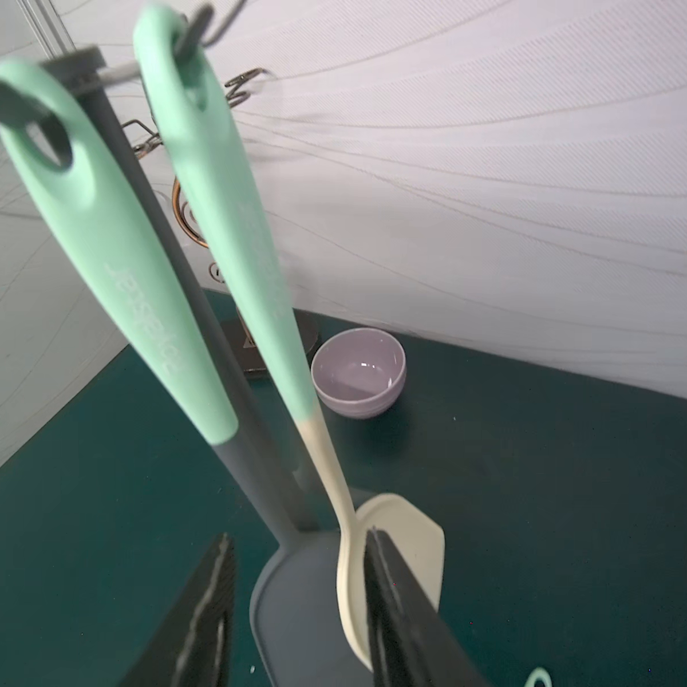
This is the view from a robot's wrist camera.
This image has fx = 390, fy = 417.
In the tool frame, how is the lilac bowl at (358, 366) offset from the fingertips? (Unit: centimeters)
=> 8.7 cm to the right / 17.9 cm down / 38.7 cm forward
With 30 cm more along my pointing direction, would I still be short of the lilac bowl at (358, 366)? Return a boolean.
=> True
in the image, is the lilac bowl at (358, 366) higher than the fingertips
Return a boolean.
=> True
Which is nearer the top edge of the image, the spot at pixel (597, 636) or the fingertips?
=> The fingertips
